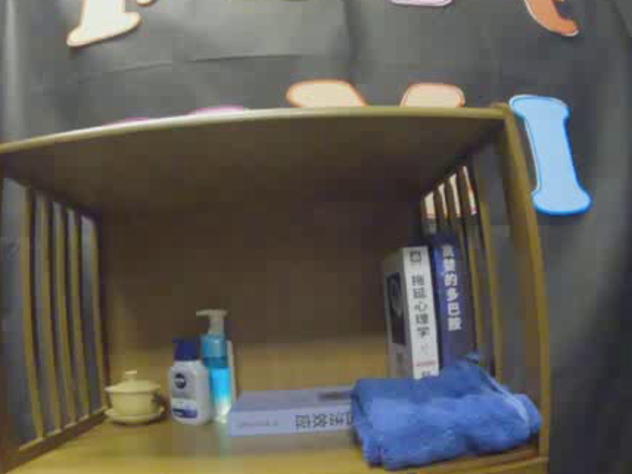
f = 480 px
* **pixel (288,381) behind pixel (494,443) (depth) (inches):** 13.8
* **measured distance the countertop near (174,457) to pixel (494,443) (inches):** 11.7
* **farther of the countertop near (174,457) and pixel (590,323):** pixel (590,323)
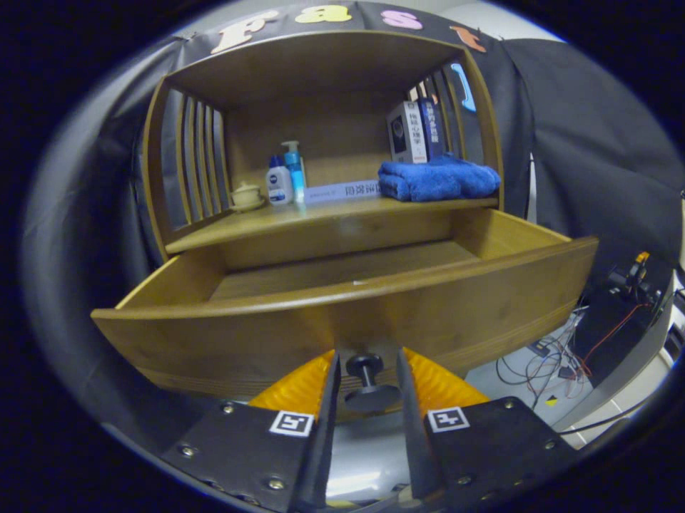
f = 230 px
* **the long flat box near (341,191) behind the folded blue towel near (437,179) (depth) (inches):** 6.7
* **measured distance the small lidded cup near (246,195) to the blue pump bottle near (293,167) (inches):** 5.1
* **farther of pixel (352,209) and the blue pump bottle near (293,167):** blue pump bottle near (293,167)
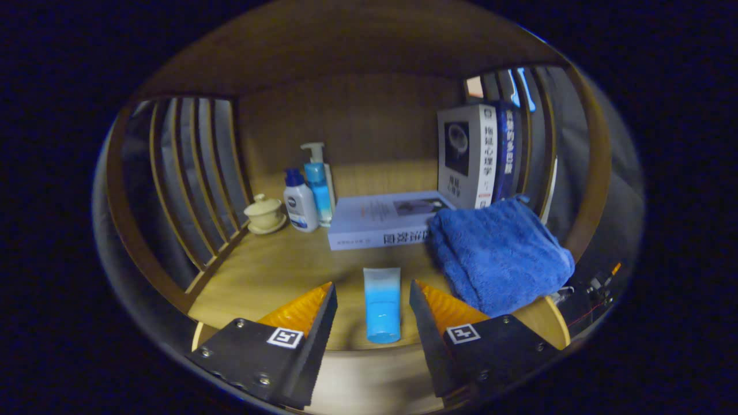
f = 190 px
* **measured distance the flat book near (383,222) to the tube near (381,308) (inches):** 7.6
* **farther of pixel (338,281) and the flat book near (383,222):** flat book near (383,222)
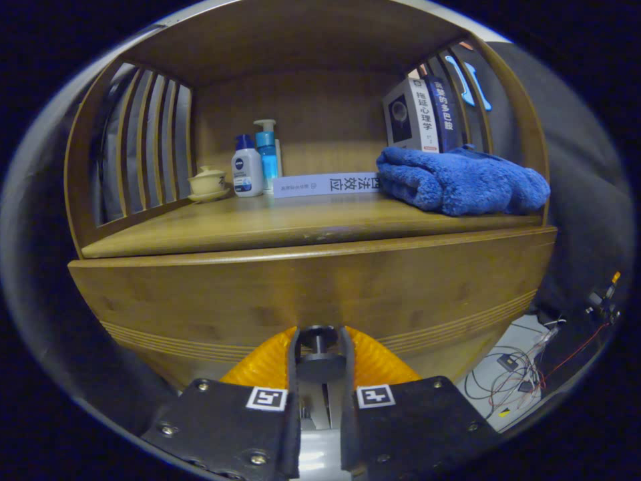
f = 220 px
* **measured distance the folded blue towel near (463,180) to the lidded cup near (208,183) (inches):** 14.3
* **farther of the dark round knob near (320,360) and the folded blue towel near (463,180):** folded blue towel
